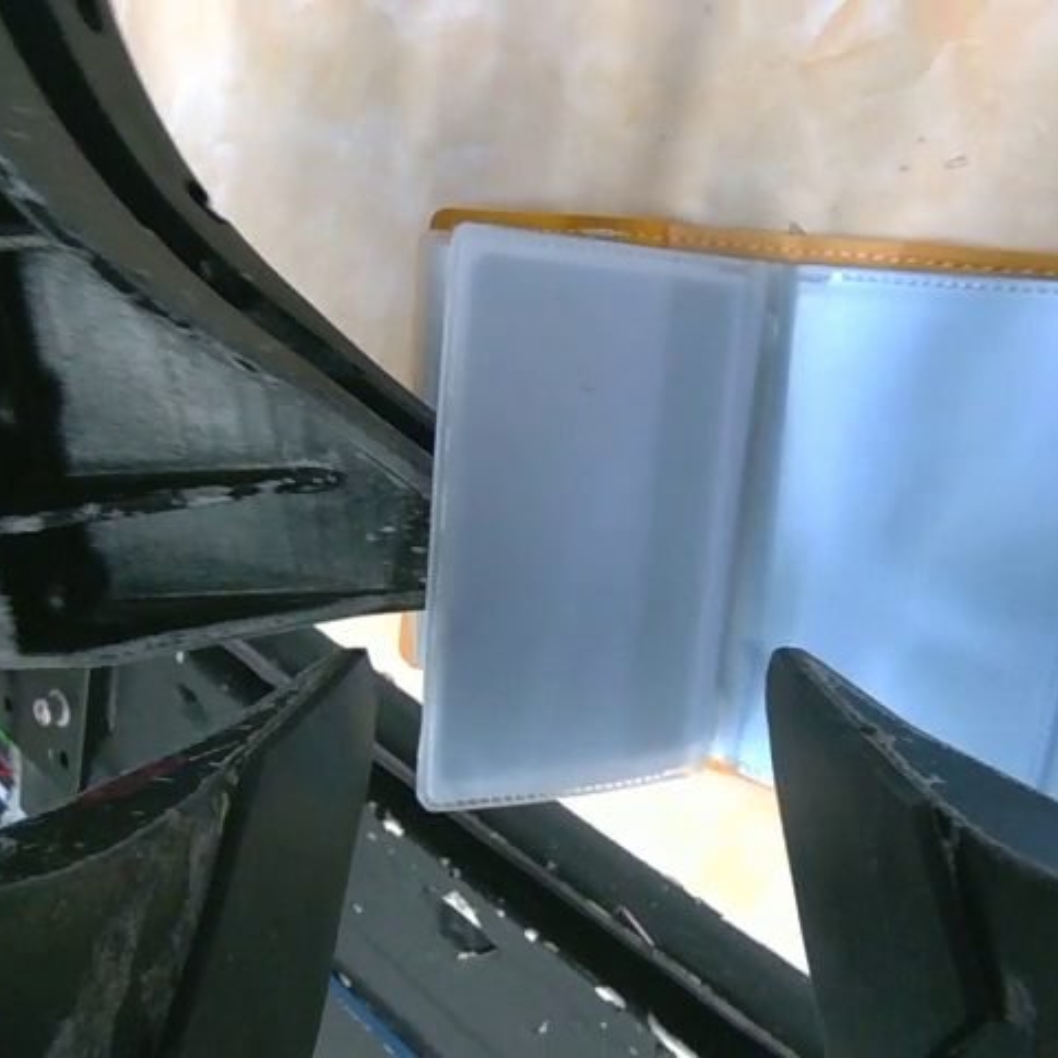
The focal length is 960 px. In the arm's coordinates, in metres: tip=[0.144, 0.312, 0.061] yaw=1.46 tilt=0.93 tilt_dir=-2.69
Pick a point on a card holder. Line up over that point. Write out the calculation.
Card holder: pixel (832, 461)
Where the gripper would land: (618, 650)
Error right in the picture ≈ 0.027 m
Error up in the picture ≈ 0.032 m
Picture right, in the arm's axes = (cos(yaw), sin(yaw)) = (cos(1.46), sin(1.46)) = (0.111, 0.994)
Picture up, in the arm's axes = (-sin(yaw), cos(yaw)) = (-0.994, 0.111)
Move = error right · picture right + error up · picture up = 0.027 · (0.111, 0.994) + 0.032 · (-0.994, 0.111) = (-0.029, 0.030) m
Goal = tip + move = (0.144, 0.312) + (-0.029, 0.030) = (0.115, 0.342) m
Length of the move = √((-0.029)² + 0.030²) = 0.042 m
Lined up before moving (within 0.02 m)? 0.042 ≥ 0.02, so no
